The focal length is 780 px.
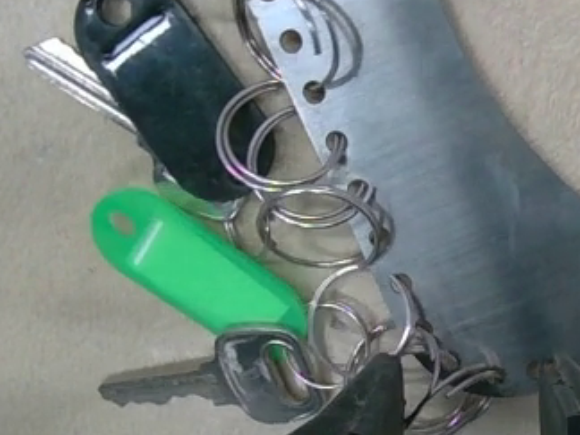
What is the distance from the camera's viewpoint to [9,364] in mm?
196

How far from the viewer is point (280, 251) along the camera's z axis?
16.6 centimetres

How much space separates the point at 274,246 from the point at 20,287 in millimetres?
61

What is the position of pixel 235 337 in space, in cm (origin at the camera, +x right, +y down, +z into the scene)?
(-1.1, 2.5, 16.8)

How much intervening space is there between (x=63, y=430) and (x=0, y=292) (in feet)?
0.114

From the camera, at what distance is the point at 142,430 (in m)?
0.188

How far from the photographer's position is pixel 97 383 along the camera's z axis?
0.621ft

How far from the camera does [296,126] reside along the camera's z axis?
15.9 centimetres

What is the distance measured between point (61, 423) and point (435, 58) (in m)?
0.121

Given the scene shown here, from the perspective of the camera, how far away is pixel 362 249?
15.9cm

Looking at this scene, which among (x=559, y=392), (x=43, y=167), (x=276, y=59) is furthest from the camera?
(x=43, y=167)

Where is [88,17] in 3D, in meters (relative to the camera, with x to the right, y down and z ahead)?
(-0.036, -0.037, 0.164)

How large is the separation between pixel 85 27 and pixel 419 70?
0.065 metres

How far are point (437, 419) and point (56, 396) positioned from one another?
9.0 centimetres

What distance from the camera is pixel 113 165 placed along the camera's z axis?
0.575 ft

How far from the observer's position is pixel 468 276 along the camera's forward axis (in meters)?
0.152

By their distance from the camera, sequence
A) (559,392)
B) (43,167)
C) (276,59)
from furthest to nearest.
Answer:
(43,167) → (276,59) → (559,392)

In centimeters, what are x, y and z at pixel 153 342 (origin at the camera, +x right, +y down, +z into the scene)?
(-2.9, 2.8, 18.2)

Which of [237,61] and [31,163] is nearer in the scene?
[237,61]

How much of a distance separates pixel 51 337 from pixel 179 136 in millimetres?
60

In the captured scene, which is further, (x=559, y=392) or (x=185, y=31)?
(x=185, y=31)

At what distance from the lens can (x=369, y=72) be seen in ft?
0.498
